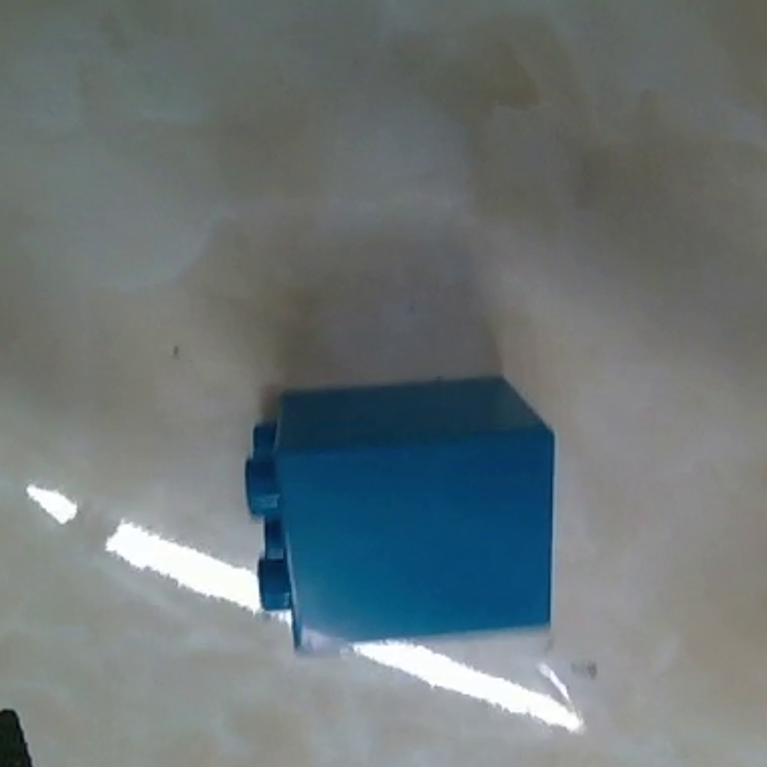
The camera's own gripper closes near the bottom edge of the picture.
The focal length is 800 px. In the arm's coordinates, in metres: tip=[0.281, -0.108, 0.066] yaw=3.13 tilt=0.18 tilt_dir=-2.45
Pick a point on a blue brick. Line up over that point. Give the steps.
Blue brick: at (401, 498)
Going straight down, the gripper lands at: (382, 643)
Gap right in the picture ≈ 0.003 m
Gap up in the picture ≈ 0.023 m
Picture right, in the arm's axes = (cos(yaw), sin(yaw)) = (cos(3.13), sin(3.13)) = (-1.000, 0.012)
Picture up, in the arm's axes = (-sin(yaw), cos(yaw)) = (-0.012, -1.000)
Move = gap right × picture right + gap up × picture up = 0.003 × (-1.000, 0.012) + 0.023 × (-0.012, -1.000) = (-0.003, -0.023) m
Target = tip + move = (0.281, -0.108) + (-0.003, -0.023) = (0.278, -0.131) m
Distance to move = √((-0.003)² + (-0.023)²) = 0.023 m
Lined up before the move (within 0.02 m)? 0.023 ≥ 0.02, so no
